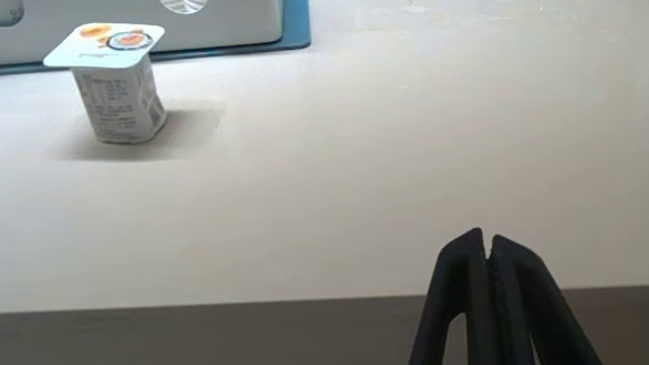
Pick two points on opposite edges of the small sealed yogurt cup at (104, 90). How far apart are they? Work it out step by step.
Physical size ≈ 8.0 cm
Endpoints: (103, 22), (105, 143)
Size in the image = √((105 - 103)² + (143 - 22)²) = 121 px
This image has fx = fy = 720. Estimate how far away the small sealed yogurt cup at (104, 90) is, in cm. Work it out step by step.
Depth = focal length × physical size / size in the image = 720 × 8.0 / 121 = 47.6 cm
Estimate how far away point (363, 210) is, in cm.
43.2
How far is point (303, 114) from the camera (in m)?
0.515
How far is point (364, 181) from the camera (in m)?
0.455
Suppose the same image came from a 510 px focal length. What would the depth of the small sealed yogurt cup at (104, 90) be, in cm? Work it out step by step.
Depth = focal length × physical size / size in the image = 510 × 8.0 / 121 = 33.7 cm
